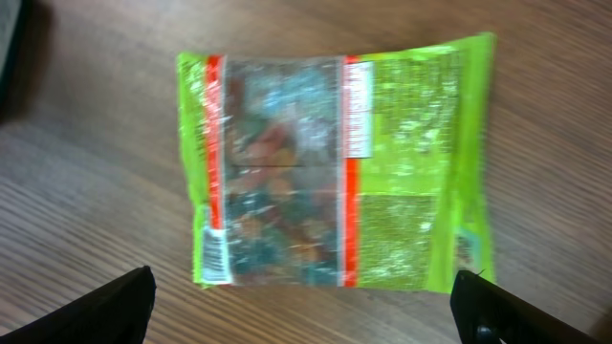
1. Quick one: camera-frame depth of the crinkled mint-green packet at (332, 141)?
6.5in
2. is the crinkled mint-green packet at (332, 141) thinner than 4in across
no
